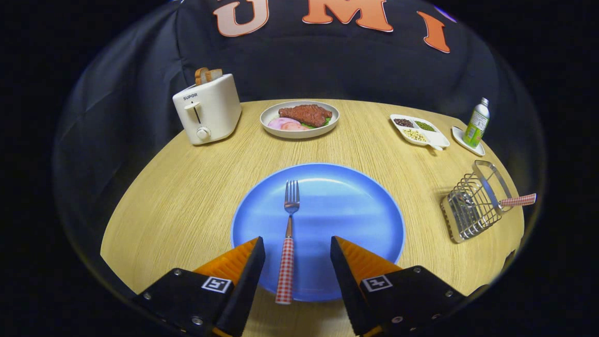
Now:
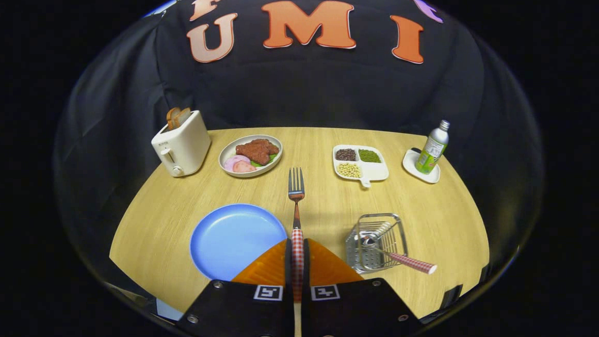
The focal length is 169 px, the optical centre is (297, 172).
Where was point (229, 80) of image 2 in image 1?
[261, 51]
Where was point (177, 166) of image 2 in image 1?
[204, 128]
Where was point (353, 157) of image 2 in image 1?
[411, 126]
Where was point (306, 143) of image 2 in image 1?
[357, 112]
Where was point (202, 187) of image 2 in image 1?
[238, 153]
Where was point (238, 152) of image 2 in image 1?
[282, 115]
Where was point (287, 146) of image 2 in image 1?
[339, 112]
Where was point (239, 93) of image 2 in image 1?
[272, 65]
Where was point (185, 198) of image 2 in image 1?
[213, 167]
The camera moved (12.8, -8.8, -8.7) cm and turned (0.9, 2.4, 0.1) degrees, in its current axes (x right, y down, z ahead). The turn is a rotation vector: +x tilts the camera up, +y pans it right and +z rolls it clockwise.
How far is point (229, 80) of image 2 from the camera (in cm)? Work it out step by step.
Match in image 1: (261, 51)
Lens distortion: too large to triangulate
Depth ~ 58.3 cm
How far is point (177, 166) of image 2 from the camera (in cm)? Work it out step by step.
Match in image 1: (204, 128)
Lens distortion: too large to triangulate
Depth ~ 40.9 cm
